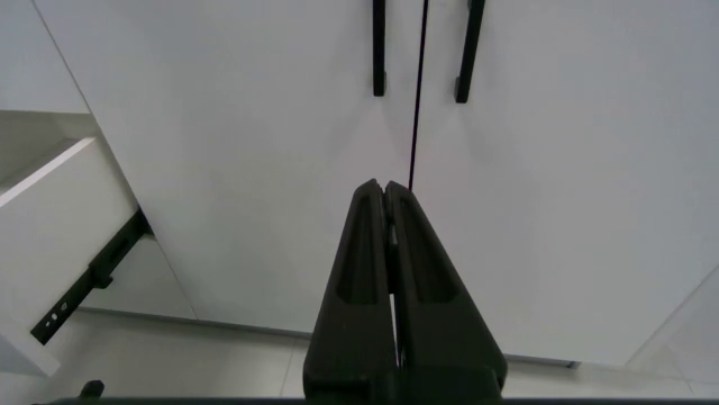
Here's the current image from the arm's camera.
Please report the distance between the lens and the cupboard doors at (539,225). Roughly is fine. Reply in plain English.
The depth at the cupboard doors at (539,225) is 17 inches.
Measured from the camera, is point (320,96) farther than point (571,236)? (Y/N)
N
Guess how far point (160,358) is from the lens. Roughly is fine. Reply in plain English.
The camera is separated from point (160,358) by 29 inches.
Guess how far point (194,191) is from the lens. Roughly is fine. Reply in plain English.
Seen from the camera, point (194,191) lies at a depth of 19 inches.
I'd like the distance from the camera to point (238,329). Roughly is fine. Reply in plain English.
The camera sees point (238,329) at a depth of 31 inches.
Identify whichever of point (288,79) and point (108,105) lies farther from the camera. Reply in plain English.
Given point (288,79) and point (108,105), the farther one from the lens is point (108,105).
